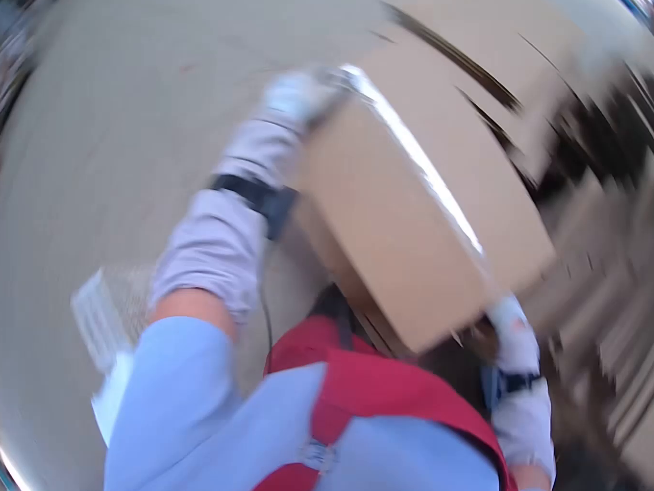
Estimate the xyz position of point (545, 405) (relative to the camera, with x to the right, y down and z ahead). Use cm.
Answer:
(31.1, 22.4, 28.7)

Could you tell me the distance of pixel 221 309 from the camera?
0.816 feet

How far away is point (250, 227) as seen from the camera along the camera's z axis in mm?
311

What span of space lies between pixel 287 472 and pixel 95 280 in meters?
1.161

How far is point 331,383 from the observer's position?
0.229m

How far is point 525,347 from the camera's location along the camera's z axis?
13.85 inches

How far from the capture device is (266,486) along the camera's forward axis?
4.87 inches

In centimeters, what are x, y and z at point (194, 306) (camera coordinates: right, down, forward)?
(-11.5, 5.1, 23.3)

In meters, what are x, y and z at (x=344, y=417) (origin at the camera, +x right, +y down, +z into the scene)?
(0.012, 0.126, 0.191)

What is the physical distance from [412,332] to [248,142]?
32.2cm

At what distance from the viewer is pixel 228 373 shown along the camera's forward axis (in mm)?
193

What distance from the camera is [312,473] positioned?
14.0 centimetres

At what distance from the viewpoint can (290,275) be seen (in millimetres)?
1180

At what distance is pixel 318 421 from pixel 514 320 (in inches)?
14.06

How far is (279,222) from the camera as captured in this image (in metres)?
0.360
